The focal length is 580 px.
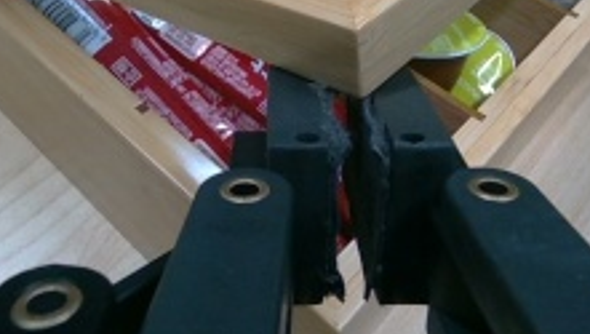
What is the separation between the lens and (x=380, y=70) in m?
0.096

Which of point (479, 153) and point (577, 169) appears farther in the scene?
point (577, 169)

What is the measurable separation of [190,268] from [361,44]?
0.143 feet

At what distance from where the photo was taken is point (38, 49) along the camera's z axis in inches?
6.64

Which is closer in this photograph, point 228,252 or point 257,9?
point 228,252

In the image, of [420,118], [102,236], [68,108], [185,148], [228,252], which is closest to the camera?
[228,252]

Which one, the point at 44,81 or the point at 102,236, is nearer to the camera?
the point at 44,81

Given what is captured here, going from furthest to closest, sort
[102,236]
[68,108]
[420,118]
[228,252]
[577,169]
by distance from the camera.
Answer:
1. [577,169]
2. [102,236]
3. [68,108]
4. [420,118]
5. [228,252]

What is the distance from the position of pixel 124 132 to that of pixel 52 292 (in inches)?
3.77

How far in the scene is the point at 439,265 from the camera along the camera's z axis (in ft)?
0.274

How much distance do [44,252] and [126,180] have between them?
61mm

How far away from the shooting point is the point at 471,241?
0.228 feet

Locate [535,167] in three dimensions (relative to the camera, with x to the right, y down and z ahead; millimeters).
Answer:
(108, 0, 260)

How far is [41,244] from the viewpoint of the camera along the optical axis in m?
0.213

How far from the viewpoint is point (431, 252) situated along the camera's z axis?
0.283 ft

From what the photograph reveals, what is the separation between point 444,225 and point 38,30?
0.146 metres

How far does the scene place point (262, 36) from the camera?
99mm

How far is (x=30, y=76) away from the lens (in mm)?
182

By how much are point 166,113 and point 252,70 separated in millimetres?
33

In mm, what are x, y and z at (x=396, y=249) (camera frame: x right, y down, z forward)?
(15, 12, 87)

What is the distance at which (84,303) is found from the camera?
62mm

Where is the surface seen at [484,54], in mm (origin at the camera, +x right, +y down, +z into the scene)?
(66, -39, 200)

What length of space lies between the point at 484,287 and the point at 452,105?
0.120 m
